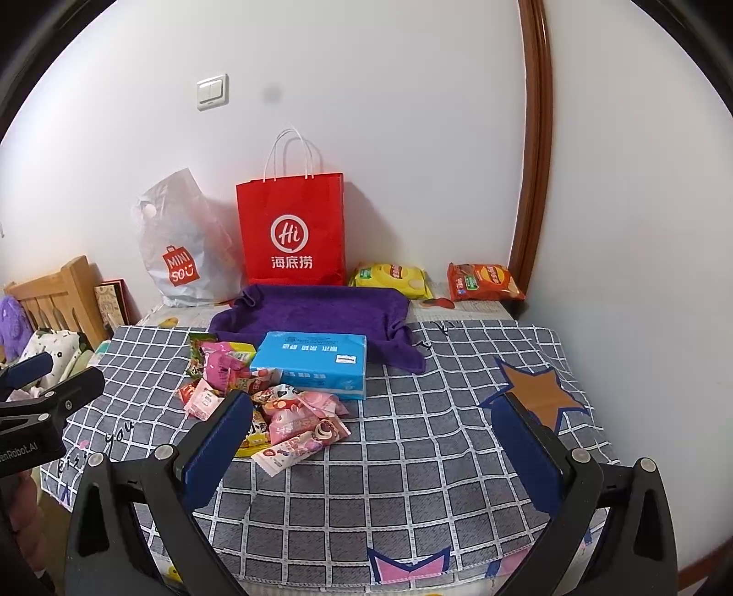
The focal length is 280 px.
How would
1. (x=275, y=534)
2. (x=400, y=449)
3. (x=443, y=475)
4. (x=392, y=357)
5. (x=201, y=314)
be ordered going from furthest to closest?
(x=201, y=314), (x=392, y=357), (x=400, y=449), (x=443, y=475), (x=275, y=534)

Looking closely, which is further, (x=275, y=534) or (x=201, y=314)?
(x=201, y=314)

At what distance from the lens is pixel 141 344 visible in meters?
0.432

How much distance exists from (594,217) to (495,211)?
0.280m

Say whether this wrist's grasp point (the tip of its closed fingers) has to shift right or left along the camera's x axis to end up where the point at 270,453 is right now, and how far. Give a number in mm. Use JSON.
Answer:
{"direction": "left", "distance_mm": 110}

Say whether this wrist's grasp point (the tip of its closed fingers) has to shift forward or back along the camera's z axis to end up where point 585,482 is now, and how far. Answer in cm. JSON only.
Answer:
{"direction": "back", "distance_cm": 8.2}

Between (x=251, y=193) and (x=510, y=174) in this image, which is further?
(x=510, y=174)

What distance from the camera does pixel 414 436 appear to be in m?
0.326

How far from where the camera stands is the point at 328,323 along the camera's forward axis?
0.539m

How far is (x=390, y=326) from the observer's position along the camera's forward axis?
0.508 meters

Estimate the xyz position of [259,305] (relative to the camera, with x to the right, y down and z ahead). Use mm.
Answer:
(-251, -15, 589)

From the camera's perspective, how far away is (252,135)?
0.523 m

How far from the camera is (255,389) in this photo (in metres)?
0.328

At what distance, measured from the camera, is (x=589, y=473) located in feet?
0.165

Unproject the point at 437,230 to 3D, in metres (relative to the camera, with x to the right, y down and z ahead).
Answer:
(0.160, -0.203, 0.677)

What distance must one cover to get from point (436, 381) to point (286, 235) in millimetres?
415

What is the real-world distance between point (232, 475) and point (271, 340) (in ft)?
0.655

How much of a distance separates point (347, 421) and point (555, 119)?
0.771 metres

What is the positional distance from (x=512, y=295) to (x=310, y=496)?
0.624 metres

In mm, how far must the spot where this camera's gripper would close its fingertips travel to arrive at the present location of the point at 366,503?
199

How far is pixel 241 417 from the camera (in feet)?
0.307

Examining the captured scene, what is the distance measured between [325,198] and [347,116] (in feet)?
0.709

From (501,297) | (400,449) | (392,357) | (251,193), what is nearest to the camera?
(400,449)

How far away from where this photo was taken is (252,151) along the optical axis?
54.4 cm

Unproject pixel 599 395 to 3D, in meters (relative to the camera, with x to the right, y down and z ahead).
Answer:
(0.439, 0.163, 0.400)

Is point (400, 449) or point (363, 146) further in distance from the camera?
point (363, 146)

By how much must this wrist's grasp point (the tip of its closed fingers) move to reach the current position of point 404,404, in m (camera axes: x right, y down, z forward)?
(0.042, 0.090, 0.240)
